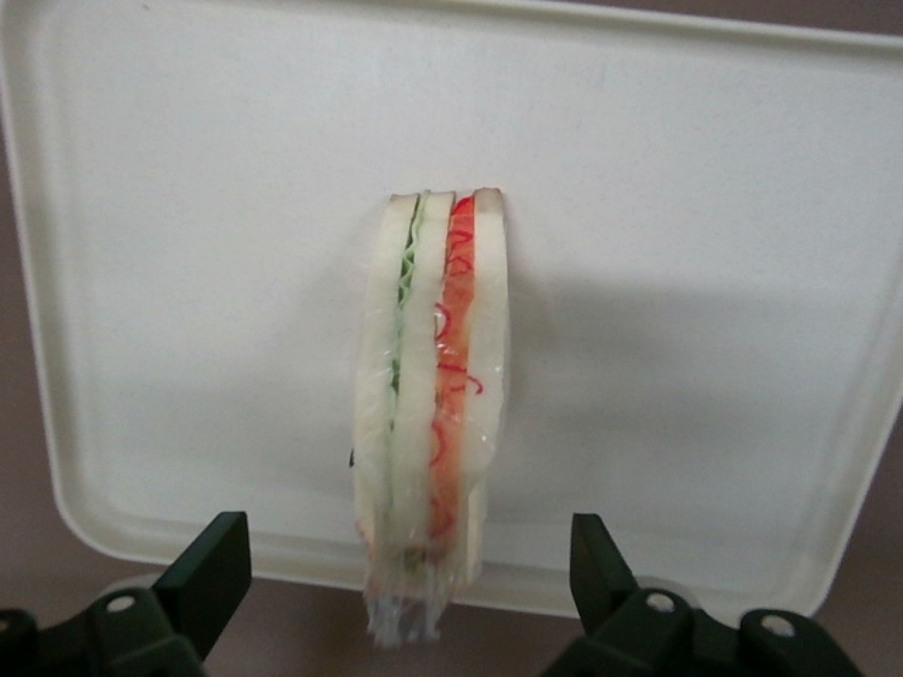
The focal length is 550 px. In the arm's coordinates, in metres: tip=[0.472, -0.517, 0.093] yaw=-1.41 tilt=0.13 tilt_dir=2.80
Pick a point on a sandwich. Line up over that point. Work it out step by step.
Sandwich: pixel (431, 409)
Spot straight below the gripper: (418, 505)
Error right in the picture ≈ 0.004 m
Error up in the picture ≈ 0.029 m
Picture right, in the arm's axes = (cos(yaw), sin(yaw)) = (cos(-1.41), sin(-1.41)) = (0.160, -0.987)
Picture up, in the arm's axes = (-sin(yaw), cos(yaw)) = (0.987, 0.160)
Move = error right × picture right + error up × picture up = 0.004 × (0.160, -0.987) + 0.029 × (0.987, 0.160) = (0.029, 0.001) m
New position = tip + move = (0.472, -0.517) + (0.029, 0.001) = (0.501, -0.516) m
Distance to move = √(0.029² + 0.001²) = 0.029 m
Lined up before the move (within 0.02 m)? 0.029 ≥ 0.02, so no
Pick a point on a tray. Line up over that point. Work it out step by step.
Tray: pixel (706, 282)
Spot straight below the gripper: (418, 505)
Error right in the picture ≈ 0.114 m
Error up in the picture ≈ 0.057 m
Picture right, in the arm's axes = (cos(yaw), sin(yaw)) = (cos(-1.41), sin(-1.41)) = (0.160, -0.987)
Picture up, in the arm's axes = (-sin(yaw), cos(yaw)) = (0.987, 0.160)
Move = error right × picture right + error up × picture up = 0.114 × (0.160, -0.987) + 0.057 × (0.987, 0.160) = (0.074, -0.103) m
New position = tip + move = (0.472, -0.517) + (0.074, -0.103) = (0.546, -0.620) m
Distance to move = √(0.074² + (-0.103)²) = 0.127 m
Lined up before the move (within 0.02 m)? 0.127 ≥ 0.02, so no
